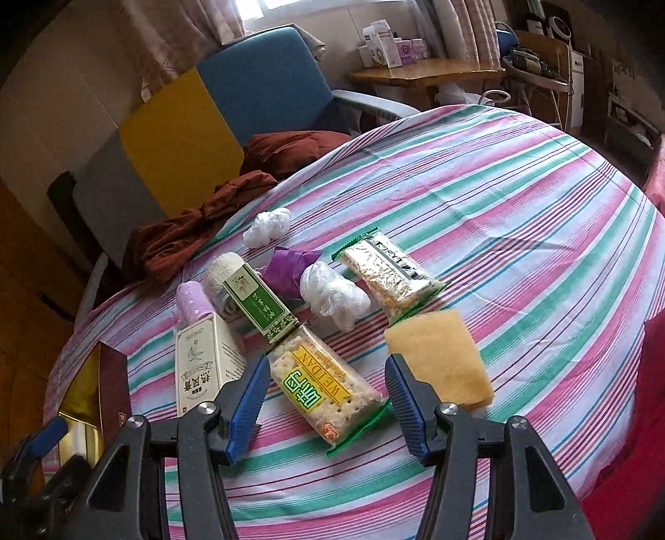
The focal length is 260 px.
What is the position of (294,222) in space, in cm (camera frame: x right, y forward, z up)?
(-4.3, 33.2, 9.1)

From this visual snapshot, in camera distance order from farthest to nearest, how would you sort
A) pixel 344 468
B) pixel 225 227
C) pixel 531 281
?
1. pixel 225 227
2. pixel 531 281
3. pixel 344 468

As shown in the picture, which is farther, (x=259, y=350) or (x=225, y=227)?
(x=225, y=227)

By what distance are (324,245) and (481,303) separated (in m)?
0.178

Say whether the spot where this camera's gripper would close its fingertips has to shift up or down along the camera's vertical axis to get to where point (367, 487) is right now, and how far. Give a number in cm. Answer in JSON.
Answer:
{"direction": "down", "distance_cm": 10.1}

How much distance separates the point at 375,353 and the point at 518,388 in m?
0.119

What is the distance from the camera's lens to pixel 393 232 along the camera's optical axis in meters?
0.264

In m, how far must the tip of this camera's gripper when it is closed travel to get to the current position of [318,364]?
0.062

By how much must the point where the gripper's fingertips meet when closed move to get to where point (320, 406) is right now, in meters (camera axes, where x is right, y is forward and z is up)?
(-0.005, 0.037, -0.046)

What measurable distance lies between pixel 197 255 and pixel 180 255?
0.106 ft

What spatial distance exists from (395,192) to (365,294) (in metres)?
0.174

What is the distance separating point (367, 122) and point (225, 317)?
3.994 feet

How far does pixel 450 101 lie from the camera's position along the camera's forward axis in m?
0.655

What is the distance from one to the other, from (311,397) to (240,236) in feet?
0.876

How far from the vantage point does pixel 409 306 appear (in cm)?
19.0

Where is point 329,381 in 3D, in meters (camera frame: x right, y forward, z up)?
(0.002, 0.176, -0.066)

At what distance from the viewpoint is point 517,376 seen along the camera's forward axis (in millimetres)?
142

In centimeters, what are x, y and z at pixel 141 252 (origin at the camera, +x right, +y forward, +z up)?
(-31.4, 34.7, 6.3)

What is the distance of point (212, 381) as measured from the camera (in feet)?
0.560

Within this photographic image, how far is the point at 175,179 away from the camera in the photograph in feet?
2.452

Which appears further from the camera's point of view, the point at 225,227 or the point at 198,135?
the point at 198,135

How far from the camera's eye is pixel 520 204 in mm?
224

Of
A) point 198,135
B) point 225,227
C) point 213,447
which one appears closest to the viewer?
point 213,447

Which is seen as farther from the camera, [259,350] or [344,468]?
[259,350]

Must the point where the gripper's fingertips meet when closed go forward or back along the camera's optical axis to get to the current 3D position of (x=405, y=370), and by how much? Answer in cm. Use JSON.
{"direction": "back", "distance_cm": 2.8}

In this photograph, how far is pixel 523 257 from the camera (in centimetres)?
19.0

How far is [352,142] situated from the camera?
0.366 metres
